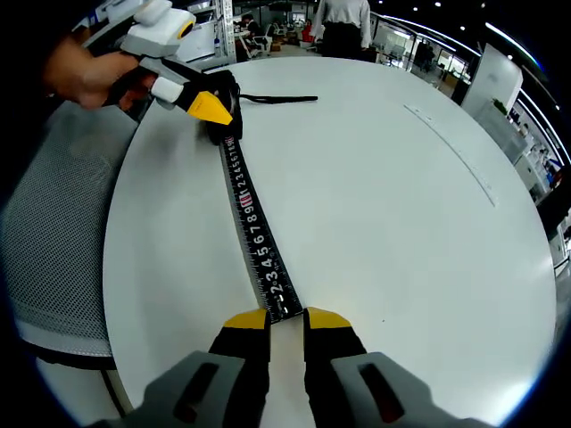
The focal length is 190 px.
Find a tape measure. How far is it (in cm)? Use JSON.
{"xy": [266, 267], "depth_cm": 12.9}
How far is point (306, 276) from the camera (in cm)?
13.7
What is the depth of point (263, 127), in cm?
22.8
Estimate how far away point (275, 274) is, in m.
0.125
